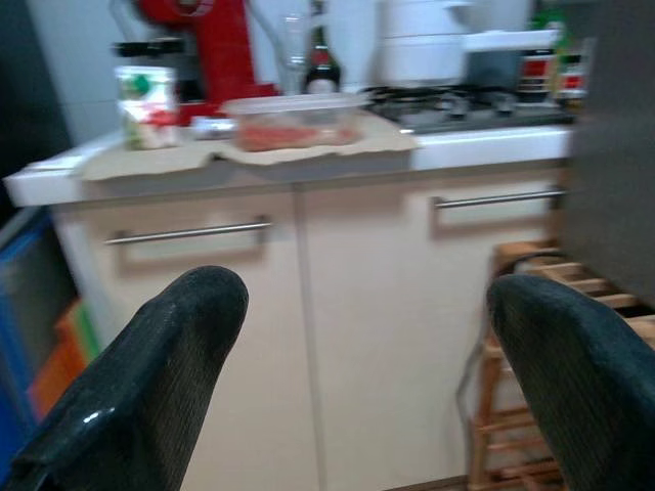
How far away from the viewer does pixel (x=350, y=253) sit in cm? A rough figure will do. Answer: 61
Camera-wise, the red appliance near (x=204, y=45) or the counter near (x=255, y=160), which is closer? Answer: counter
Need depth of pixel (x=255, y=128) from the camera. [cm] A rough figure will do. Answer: 52
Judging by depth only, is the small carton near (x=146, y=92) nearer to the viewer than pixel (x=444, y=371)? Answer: Yes
